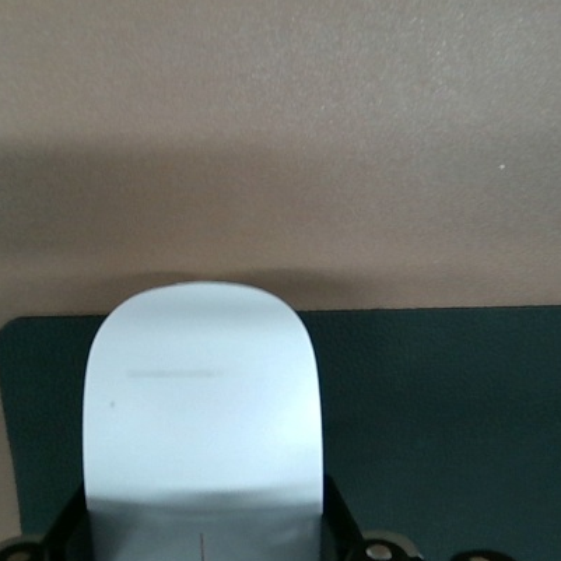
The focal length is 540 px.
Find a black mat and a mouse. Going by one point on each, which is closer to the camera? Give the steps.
Black mat: at (465, 430), depth ≈ 18.4 cm
Mouse: at (202, 430), depth ≈ 14.0 cm
Comparison: 14.0 < 18.4
Closer: mouse
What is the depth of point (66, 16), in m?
0.140
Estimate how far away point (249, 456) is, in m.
0.141
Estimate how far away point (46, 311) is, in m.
0.164
